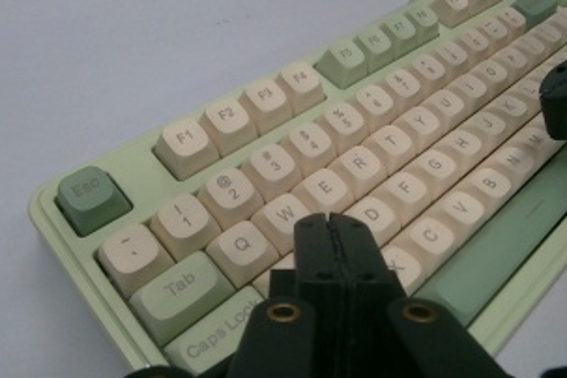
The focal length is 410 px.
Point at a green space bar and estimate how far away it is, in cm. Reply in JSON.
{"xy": [470, 277], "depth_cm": 13.3}
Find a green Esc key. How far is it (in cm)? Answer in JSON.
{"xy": [92, 201], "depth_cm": 13.0}
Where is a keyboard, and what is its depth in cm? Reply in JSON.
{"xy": [388, 133], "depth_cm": 16.4}
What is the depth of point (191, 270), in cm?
12.5
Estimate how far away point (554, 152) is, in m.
0.174
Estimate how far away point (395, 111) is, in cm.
17.5
